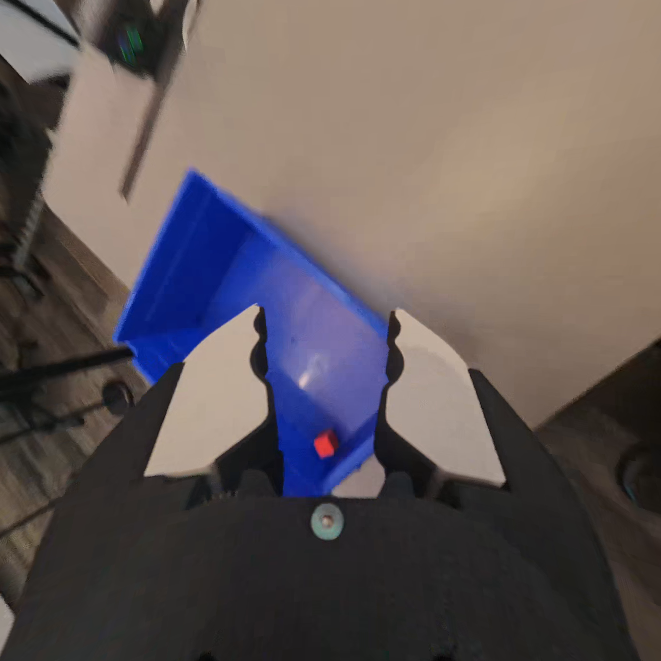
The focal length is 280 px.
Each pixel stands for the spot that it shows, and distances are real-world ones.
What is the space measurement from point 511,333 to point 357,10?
1.132 feet

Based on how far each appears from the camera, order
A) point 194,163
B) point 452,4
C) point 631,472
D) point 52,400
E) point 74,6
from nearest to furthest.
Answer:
point 452,4 → point 194,163 → point 631,472 → point 74,6 → point 52,400

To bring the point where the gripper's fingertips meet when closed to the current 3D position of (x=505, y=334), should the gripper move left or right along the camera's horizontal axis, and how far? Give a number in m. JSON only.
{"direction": "right", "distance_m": 0.170}

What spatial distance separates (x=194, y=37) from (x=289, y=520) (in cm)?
50.1

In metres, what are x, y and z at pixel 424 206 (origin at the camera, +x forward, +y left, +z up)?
(0.274, -0.093, 0.122)

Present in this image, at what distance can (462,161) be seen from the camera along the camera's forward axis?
0.257m

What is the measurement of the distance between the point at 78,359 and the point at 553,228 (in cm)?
120.3

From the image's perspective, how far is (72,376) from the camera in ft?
5.970

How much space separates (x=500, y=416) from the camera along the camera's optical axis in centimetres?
7.5

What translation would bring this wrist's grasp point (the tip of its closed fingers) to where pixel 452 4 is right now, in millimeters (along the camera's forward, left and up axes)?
(98, -107, 274)

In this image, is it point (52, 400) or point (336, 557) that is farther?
point (52, 400)

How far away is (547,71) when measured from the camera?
22.7 cm

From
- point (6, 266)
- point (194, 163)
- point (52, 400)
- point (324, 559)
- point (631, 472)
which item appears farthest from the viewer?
point (52, 400)

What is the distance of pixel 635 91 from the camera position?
0.211 m

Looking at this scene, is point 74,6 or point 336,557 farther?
point 74,6

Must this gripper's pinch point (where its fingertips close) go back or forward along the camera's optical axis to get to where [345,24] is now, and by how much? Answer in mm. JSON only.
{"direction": "forward", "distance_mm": 129}

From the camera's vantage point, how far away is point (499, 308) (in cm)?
26.5

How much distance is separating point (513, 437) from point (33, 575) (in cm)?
9.8

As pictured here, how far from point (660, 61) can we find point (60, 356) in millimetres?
2630

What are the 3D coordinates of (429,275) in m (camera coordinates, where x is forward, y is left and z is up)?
(0.282, -0.101, 0.056)

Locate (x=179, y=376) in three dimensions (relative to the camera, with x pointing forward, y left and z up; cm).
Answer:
(8.4, 4.6, -1.4)

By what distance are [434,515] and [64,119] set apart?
0.675 m

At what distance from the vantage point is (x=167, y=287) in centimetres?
31.0

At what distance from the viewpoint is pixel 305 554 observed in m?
0.045

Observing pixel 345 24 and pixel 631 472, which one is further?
pixel 631 472

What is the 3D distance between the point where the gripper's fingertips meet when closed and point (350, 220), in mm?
193

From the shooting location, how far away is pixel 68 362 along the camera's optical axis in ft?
2.830
